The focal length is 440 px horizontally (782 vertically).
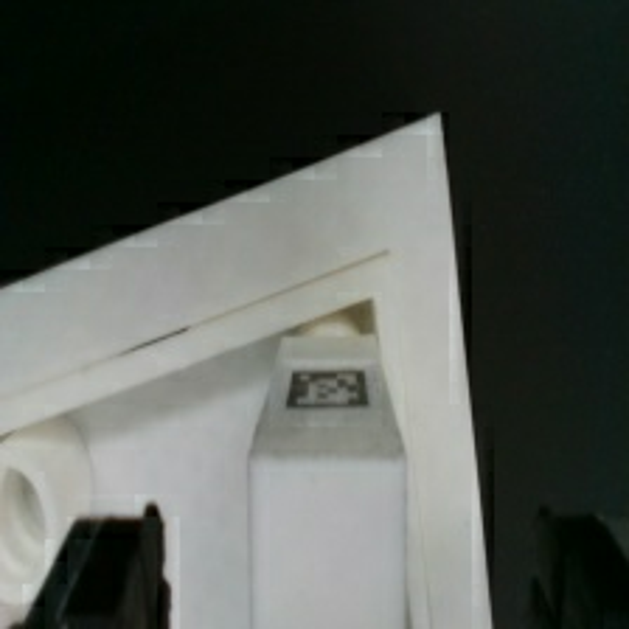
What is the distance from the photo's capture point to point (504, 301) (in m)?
0.171

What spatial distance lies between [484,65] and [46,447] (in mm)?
176

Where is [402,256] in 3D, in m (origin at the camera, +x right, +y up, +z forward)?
(0.027, 0.010, 0.143)

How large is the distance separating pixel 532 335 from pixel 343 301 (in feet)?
0.262

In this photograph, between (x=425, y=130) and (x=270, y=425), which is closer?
(x=270, y=425)

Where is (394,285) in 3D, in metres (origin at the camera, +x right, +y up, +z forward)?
(0.024, 0.004, 0.144)

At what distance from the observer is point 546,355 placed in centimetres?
17.3

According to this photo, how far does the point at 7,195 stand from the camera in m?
0.173

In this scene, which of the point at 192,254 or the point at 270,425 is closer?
the point at 270,425

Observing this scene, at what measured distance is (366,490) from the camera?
0.271 ft

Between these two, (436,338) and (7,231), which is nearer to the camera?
(436,338)

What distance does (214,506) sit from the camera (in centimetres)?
18.0

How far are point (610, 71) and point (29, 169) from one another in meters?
0.220

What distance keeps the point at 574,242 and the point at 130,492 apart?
18.2 cm

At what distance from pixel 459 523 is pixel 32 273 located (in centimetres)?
16.9

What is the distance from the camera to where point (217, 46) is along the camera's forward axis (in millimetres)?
166

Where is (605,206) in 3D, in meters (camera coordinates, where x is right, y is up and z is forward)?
(0.108, 0.022, 0.167)

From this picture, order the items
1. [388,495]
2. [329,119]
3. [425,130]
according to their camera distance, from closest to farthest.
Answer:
[388,495] → [425,130] → [329,119]

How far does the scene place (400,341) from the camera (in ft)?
0.477

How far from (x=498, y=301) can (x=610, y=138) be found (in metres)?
0.052

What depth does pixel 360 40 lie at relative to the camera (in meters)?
0.165

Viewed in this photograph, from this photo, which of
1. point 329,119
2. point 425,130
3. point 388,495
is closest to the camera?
point 388,495

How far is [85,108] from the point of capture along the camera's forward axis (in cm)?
16.9
